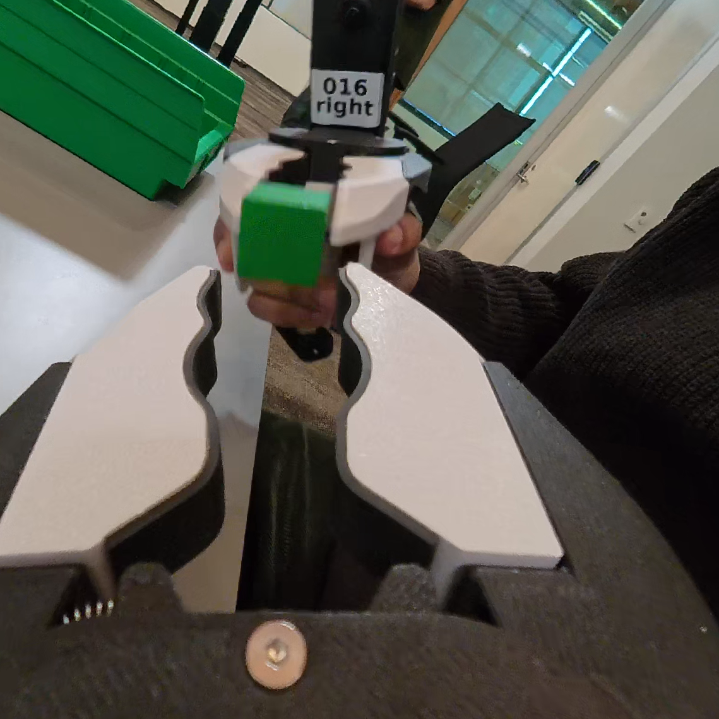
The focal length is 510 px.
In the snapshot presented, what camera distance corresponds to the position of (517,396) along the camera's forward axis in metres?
0.091

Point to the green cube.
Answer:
(279, 238)

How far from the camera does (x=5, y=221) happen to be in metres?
0.274

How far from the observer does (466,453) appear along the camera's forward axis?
0.262 feet

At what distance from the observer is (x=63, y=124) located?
1.204 ft

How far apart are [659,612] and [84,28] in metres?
0.441

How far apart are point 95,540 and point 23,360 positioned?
0.654 ft

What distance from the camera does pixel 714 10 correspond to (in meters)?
2.945

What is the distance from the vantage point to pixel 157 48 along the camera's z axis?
50.2 cm

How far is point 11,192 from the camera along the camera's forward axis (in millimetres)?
297

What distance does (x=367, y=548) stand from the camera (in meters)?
0.078

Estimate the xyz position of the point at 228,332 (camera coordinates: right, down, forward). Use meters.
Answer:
(-0.094, -0.020, 0.342)

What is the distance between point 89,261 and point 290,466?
19.2 centimetres

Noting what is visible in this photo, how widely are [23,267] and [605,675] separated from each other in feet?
0.996

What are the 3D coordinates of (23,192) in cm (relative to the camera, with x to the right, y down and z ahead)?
(-23.0, -11.3, 30.5)

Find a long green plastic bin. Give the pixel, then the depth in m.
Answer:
(21, 29), 0.323 m
